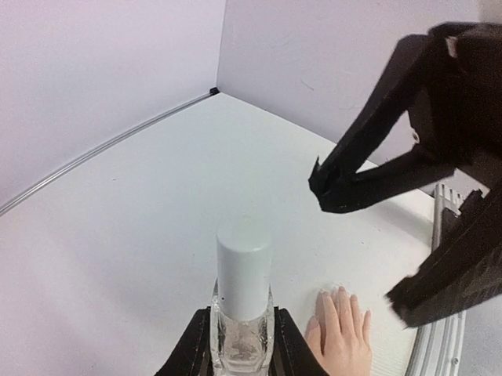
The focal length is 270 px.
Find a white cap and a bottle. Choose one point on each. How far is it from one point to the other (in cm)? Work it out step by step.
White cap: pixel (245, 239), depth ~ 6.8 cm
Bottle: pixel (241, 320), depth ~ 7.4 cm
Gap across the image ~ 2.8 cm
Depth gap = 7.4 - 6.8 = 0.6 cm
Distance = sqrt(gap across the image**2 + depth gap**2) = sqrt(2.8**2 + 0.6**2) = 2.9 cm
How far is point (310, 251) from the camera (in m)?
0.42
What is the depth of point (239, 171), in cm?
54.8
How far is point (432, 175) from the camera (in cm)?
10.3
